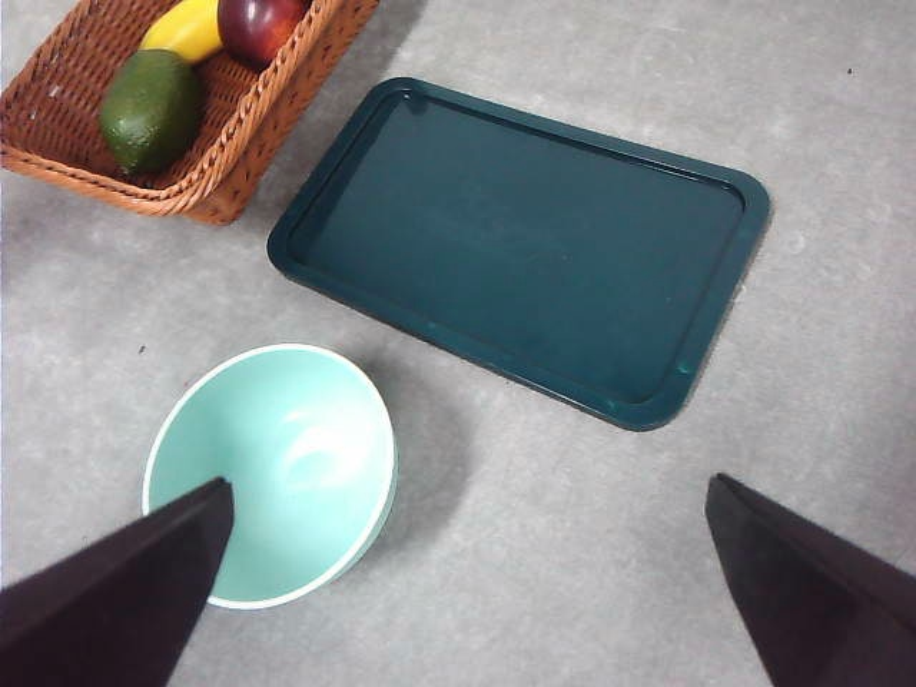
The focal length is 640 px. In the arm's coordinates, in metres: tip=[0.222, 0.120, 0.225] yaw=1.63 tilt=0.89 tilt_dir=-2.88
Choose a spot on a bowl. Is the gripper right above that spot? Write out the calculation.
Bowl: pixel (274, 474)
Spot straight below the gripper: (569, 612)
Offset right in the image ≈ -0.150 m
Offset up in the image ≈ 0.068 m
Image right, in the arm's axes = (cos(yaw), sin(yaw)) = (cos(1.63), sin(1.63)) = (-0.059, 0.998)
Image up, in the arm's axes = (-sin(yaw), cos(yaw)) = (-0.998, -0.059)
Move = offset right × image right + offset up × image up = -0.150 × (-0.059, 0.998) + 0.068 × (-0.998, -0.059) = (-0.059, -0.154) m
New position = tip + move = (0.222, 0.120) + (-0.059, -0.154) = (0.163, -0.034) m
Distance to move = √((-0.059)² + (-0.154)²) = 0.165 m
Lined up (within 0.02 m)? 0.165 ≥ 0.02, so no
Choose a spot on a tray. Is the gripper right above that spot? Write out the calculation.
Tray: pixel (523, 244)
Spot straight below the gripper: (569, 612)
Offset right in the image ≈ -0.012 m
Offset up in the image ≈ 0.196 m
Image right, in the arm's axes = (cos(yaw), sin(yaw)) = (cos(1.63), sin(1.63)) = (-0.059, 0.998)
Image up, in the arm's axes = (-sin(yaw), cos(yaw)) = (-0.998, -0.059)
Move = offset right × image right + offset up × image up = -0.012 × (-0.059, 0.998) + 0.196 × (-0.998, -0.059) = (-0.195, -0.024) m
New position = tip + move = (0.222, 0.120) + (-0.195, -0.024) = (0.027, 0.096) m
Distance to move = √((-0.195)² + (-0.024)²) = 0.196 m
Lined up (within 0.02 m)? 0.196 ≥ 0.02, so no
